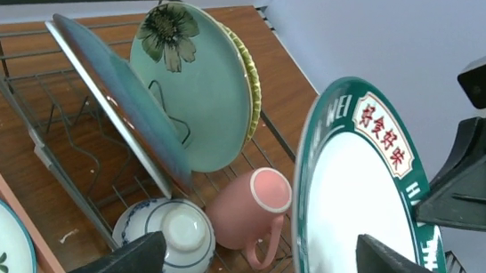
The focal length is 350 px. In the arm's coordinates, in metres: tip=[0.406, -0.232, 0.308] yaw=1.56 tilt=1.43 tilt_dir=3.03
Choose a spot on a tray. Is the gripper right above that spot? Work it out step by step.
Tray: pixel (50, 268)
Where the gripper would land: (259, 240)
Error right in the image ≈ -0.072 m
Error up in the image ≈ 0.045 m, after correcting for the viewing angle (in raw pixels, the point is below the landing spot)
Image right, in the arm's axes = (cos(yaw), sin(yaw)) = (cos(1.56), sin(1.56)) = (0.011, 1.000)
Image up, in the arm's axes = (-sin(yaw), cos(yaw)) = (-1.000, 0.011)
Move = error right · image right + error up · image up = -0.072 · (0.011, 1.000) + 0.045 · (-1.000, 0.011) = (-0.046, -0.072) m
Target = tip + move = (0.406, -0.232) + (-0.046, -0.072) = (0.360, -0.304) m
Distance to move = √((-0.046)² + (-0.072)²) = 0.085 m
Lined up (within 0.02 m)? 0.085 ≥ 0.02, so no
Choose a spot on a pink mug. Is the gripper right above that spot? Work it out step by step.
Pink mug: pixel (247, 212)
Where the gripper would land: (259, 240)
Error right in the image ≈ 0.099 m, after correcting for the viewing angle (in raw pixels, the point is left of the landing spot)
Error up in the image ≈ 0.124 m
Image right, in the arm's axes = (cos(yaw), sin(yaw)) = (cos(1.56), sin(1.56)) = (0.011, 1.000)
Image up, in the arm's axes = (-sin(yaw), cos(yaw)) = (-1.000, 0.011)
Move = error right · image right + error up · image up = 0.099 · (0.011, 1.000) + 0.124 · (-1.000, 0.011) = (-0.123, 0.100) m
Target = tip + move = (0.406, -0.232) + (-0.123, 0.100) = (0.283, -0.132) m
Distance to move = √((-0.123)² + 0.100²) = 0.159 m
Lined up (within 0.02 m)? 0.159 ≥ 0.02, so no
